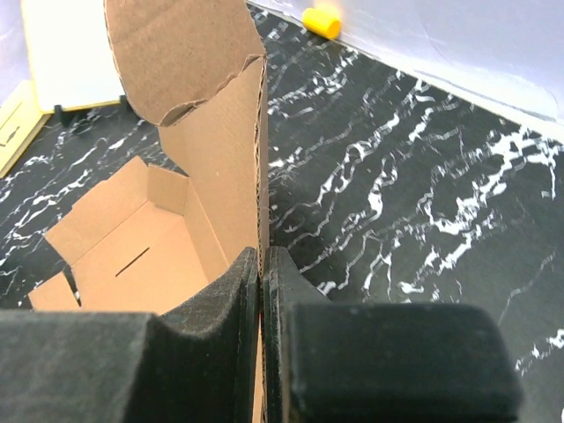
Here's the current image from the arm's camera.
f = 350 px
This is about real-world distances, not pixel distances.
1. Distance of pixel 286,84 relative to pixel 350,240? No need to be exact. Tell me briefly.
The straight-line distance between pixel 350,240 and pixel 286,84 is 27 cm.
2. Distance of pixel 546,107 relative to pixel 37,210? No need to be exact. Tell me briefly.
The straight-line distance between pixel 37,210 and pixel 546,107 is 74 cm.
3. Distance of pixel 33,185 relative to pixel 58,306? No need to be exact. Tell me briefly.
The straight-line distance between pixel 58,306 and pixel 33,185 is 26 cm.
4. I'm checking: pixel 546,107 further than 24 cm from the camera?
yes
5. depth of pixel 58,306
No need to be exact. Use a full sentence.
The estimated depth of pixel 58,306 from the camera is 46 cm.
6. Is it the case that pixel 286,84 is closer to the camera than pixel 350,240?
no
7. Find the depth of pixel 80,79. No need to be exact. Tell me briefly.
In camera coordinates, pixel 80,79 has a depth of 61 cm.
